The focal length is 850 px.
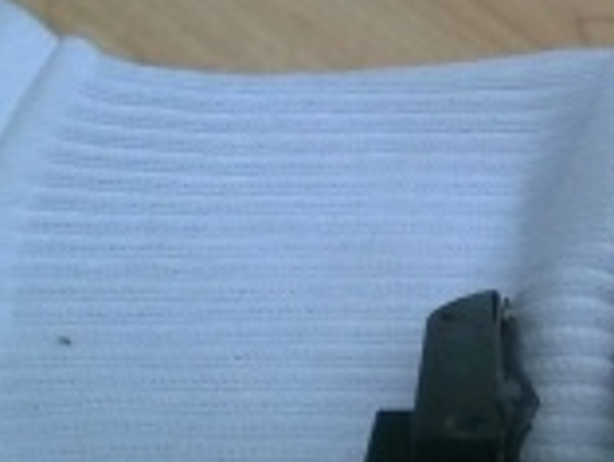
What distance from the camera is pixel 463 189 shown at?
109mm

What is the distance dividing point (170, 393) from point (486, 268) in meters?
0.039

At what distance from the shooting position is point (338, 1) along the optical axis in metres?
0.153

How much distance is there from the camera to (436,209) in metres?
0.108

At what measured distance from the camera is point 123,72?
0.151 metres

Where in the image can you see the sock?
(252, 299)

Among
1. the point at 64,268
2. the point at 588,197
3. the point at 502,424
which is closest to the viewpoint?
the point at 502,424

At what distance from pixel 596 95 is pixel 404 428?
5.2 cm

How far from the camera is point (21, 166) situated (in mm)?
127

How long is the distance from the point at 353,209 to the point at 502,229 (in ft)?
0.065

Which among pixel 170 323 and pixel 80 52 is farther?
pixel 80 52

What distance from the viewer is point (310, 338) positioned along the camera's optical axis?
0.101 m

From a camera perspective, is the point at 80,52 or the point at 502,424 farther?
the point at 80,52

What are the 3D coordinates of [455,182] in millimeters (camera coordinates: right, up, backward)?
(19, 6, -110)

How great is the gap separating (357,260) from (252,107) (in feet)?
0.103

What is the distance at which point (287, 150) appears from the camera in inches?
4.70

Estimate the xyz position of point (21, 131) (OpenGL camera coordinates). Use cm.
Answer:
(-3.9, 1.3, -13.2)

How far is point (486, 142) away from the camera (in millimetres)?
112
